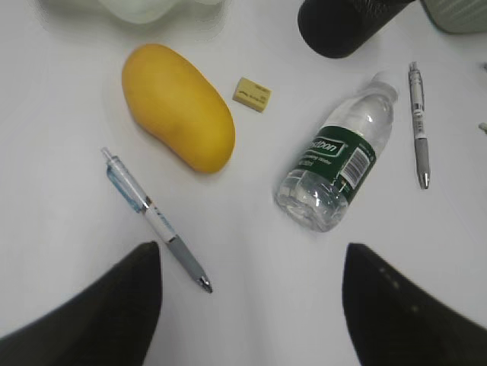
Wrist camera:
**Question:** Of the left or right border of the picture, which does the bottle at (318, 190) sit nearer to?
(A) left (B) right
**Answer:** (B) right

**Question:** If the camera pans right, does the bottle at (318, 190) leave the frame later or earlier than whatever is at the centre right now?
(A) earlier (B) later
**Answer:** (B) later

